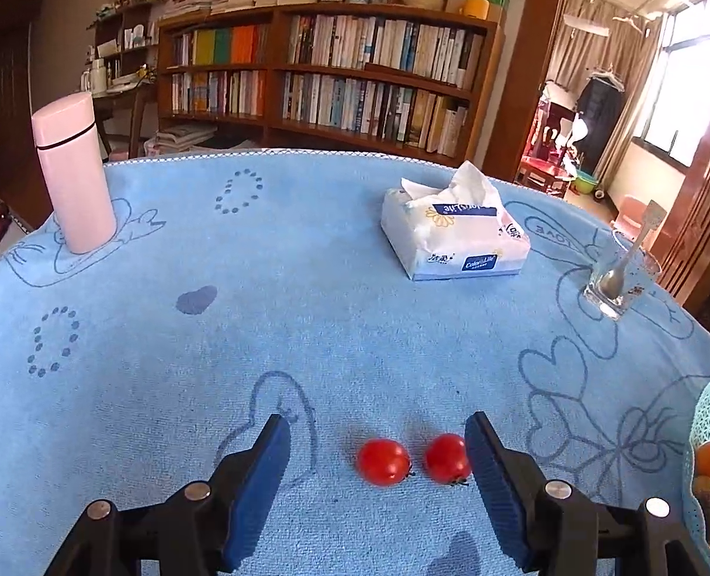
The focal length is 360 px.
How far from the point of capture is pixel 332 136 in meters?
1.298

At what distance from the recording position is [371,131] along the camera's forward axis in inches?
50.04

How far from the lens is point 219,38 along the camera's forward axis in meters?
1.318

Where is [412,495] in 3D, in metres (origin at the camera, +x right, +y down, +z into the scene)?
(0.031, 0.112, 0.170)

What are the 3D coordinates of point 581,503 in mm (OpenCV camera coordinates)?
(51, 47, 58)

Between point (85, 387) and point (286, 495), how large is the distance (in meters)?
0.152

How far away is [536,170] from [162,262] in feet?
9.094

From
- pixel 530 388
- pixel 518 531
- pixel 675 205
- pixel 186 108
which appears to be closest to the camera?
pixel 518 531

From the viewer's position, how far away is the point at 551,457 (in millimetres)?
191

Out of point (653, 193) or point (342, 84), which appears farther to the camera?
point (653, 193)

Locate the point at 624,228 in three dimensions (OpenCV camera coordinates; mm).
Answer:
(2077, -532, 2209)

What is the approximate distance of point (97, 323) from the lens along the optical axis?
221 mm

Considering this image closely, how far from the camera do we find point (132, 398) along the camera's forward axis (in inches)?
7.37

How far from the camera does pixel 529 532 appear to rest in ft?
0.183

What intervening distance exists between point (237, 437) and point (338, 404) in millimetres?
65

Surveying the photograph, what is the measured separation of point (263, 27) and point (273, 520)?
167.7 centimetres

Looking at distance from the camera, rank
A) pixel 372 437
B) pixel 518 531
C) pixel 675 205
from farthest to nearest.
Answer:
pixel 675 205 > pixel 372 437 > pixel 518 531

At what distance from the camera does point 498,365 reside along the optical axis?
24.5 cm

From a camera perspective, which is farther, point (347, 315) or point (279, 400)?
point (347, 315)

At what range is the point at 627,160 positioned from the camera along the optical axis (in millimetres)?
3126

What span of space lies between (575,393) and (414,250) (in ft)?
0.576

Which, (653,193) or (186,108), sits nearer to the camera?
(186,108)

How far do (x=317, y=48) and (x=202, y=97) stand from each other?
0.690m
